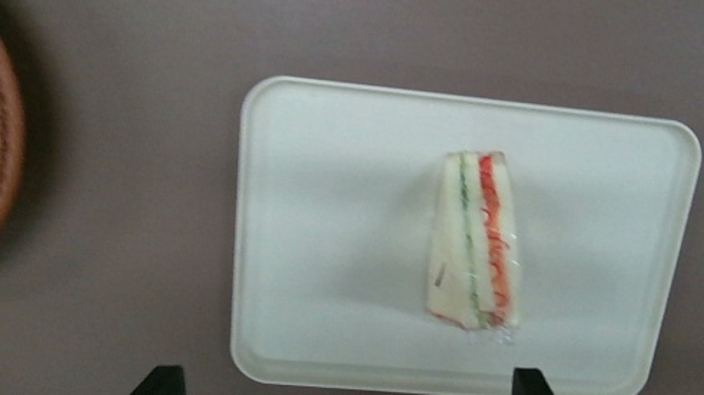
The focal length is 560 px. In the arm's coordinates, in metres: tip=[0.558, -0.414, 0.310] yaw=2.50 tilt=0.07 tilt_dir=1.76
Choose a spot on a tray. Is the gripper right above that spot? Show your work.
Tray: pixel (334, 216)
Going straight down, the gripper lands at: (358, 182)
Gap right in the image ≈ -0.021 m
Gap up in the image ≈ -0.028 m
Image right, in the arm's axes = (cos(yaw), sin(yaw)) = (cos(2.50), sin(2.50)) = (-0.801, 0.598)
Image up, in the arm's axes = (-sin(yaw), cos(yaw)) = (-0.598, -0.801)
Move = gap right * image right + gap up * image up = -0.021 * (-0.801, 0.598) + (-0.028) * (-0.598, -0.801) = (0.034, 0.010) m
Goal = tip + move = (0.558, -0.414) + (0.034, 0.010) = (0.592, -0.404) m
Length of the move = sqrt(0.034^2 + 0.010^2) = 0.035 m
Lined up (within 0.02 m)? 0.035 >= 0.02, so no
